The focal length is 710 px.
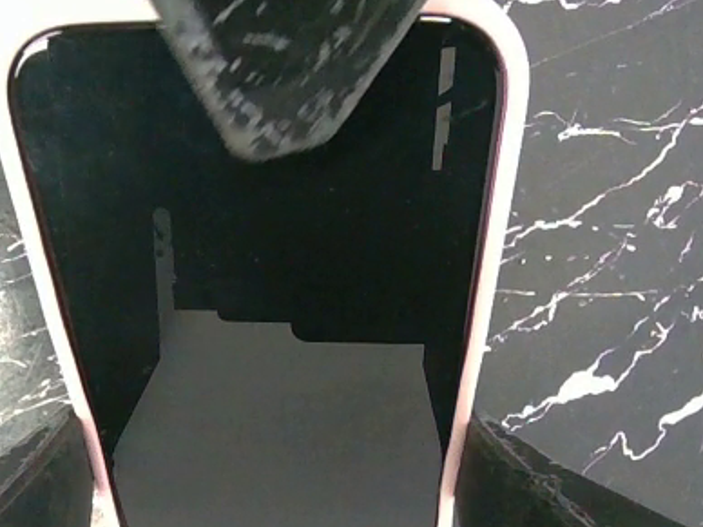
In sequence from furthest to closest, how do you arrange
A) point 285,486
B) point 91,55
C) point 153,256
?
point 285,486
point 153,256
point 91,55

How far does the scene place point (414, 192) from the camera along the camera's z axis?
11.0cm

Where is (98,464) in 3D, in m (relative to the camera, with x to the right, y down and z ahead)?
(-0.049, 0.039, 0.132)

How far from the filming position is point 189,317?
121 millimetres

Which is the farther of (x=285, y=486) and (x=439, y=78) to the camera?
(x=285, y=486)

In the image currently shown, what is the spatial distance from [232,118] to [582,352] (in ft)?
0.797

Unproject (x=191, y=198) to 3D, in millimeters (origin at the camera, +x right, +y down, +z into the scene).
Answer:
(-25, -10, 109)

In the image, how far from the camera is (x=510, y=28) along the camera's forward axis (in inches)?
3.85

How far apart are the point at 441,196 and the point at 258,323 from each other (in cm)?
3.8

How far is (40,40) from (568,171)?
223 mm

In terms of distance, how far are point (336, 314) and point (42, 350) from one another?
134 millimetres

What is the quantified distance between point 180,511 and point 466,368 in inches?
2.71

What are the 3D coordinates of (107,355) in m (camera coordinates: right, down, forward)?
(-0.044, 0.017, 0.124)

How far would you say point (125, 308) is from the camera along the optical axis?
119 mm

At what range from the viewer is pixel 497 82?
0.331ft

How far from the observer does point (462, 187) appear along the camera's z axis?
0.110m

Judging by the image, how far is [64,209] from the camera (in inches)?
4.21

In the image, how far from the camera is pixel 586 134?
281mm

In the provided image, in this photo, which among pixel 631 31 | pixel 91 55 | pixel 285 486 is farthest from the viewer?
pixel 631 31

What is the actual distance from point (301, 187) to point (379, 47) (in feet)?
0.124

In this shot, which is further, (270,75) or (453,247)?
(453,247)

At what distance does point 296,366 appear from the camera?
0.127 m
